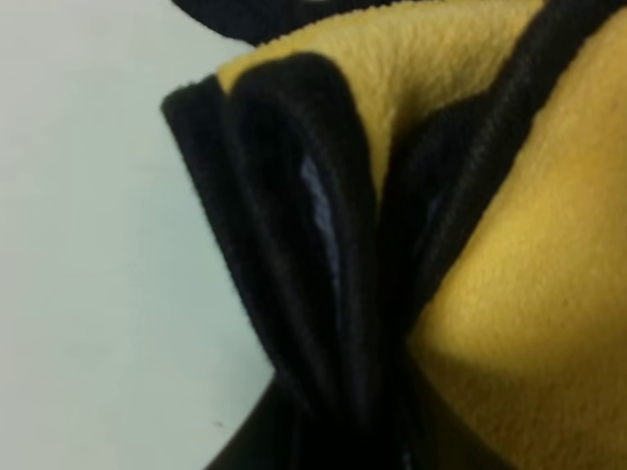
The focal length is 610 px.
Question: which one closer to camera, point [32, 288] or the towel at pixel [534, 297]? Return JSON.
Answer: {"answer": "towel at pixel [534, 297]"}

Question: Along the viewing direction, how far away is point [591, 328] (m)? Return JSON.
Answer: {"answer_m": 0.119}

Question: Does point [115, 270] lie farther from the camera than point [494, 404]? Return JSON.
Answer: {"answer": true}

